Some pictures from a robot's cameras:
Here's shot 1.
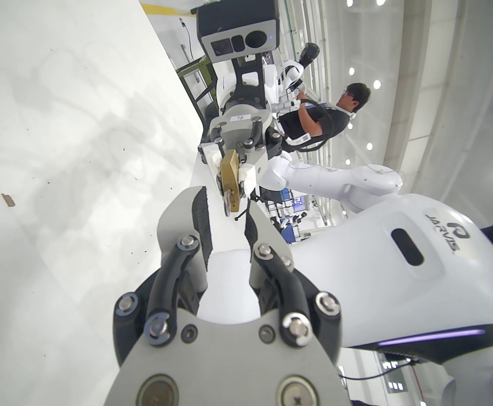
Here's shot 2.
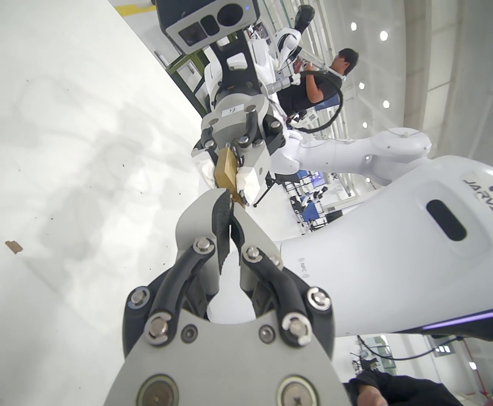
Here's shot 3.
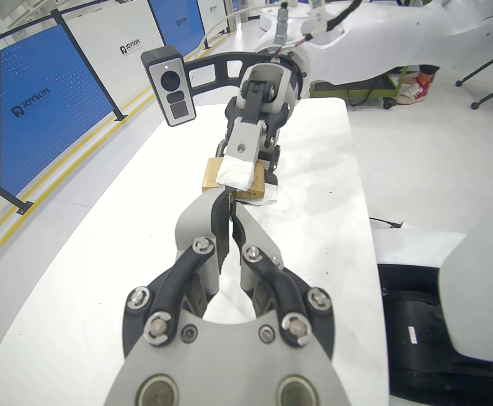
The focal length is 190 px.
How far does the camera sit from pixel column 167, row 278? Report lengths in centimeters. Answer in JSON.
{"result_cm": 7.2}

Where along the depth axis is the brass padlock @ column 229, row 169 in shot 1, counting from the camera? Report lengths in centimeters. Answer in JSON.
{"result_cm": 14.0}

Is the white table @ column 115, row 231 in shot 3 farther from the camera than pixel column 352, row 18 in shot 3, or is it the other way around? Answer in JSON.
{"result": "white table @ column 115, row 231 in shot 3"}

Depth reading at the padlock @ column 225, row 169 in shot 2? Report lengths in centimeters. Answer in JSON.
{"result_cm": 12.1}

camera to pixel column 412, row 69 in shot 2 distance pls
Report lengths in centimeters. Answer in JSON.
{"result_cm": 326.4}

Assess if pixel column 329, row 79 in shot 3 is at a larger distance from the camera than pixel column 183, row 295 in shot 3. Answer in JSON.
{"result": true}

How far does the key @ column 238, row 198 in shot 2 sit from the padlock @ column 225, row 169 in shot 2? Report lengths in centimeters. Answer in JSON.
{"result_cm": 2.4}

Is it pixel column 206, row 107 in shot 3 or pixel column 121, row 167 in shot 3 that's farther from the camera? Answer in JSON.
{"result": "pixel column 121, row 167 in shot 3"}

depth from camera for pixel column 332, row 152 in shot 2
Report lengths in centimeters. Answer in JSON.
{"result_cm": 47.6}

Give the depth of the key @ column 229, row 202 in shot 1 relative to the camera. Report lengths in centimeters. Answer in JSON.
{"result_cm": 15.0}

